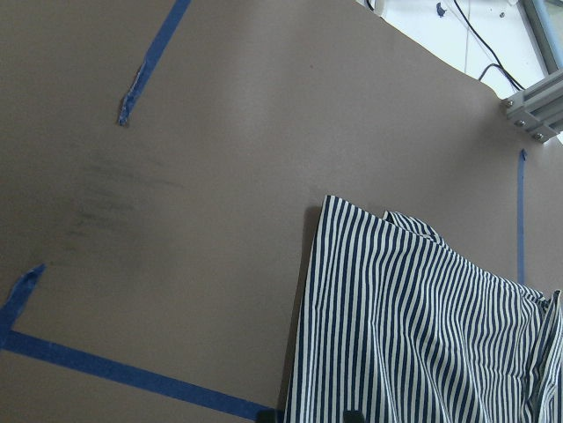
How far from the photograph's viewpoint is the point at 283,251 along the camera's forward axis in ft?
1.003

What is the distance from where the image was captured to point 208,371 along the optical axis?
256 millimetres

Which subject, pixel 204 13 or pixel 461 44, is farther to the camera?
pixel 461 44

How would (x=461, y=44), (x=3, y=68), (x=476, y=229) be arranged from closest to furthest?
(x=3, y=68) → (x=476, y=229) → (x=461, y=44)

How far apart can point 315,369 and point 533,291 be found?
0.270 m

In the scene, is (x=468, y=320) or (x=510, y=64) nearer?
(x=468, y=320)

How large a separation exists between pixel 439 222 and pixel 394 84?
14.8 cm

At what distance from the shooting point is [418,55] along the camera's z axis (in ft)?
1.480

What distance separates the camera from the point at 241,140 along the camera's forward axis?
318 mm

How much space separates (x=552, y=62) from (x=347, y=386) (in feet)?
2.675

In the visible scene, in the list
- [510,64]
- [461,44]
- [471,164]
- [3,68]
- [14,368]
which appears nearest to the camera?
[14,368]

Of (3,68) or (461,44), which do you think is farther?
(461,44)

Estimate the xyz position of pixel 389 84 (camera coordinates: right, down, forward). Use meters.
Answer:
(0.109, -0.131, 0.415)

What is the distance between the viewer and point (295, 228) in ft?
1.039

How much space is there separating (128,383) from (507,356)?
0.327 m

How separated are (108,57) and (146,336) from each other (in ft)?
0.636

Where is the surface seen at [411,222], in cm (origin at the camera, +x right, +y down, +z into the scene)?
(11.6, 0.8, 36.8)

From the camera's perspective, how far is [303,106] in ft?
1.168

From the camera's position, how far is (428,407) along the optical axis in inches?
12.08

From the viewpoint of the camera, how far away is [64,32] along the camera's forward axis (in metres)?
0.281

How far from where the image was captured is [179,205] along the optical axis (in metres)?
0.280

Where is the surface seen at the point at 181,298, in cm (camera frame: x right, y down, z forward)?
(-6.4, 5.4, 26.2)

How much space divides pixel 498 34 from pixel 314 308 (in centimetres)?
72.3
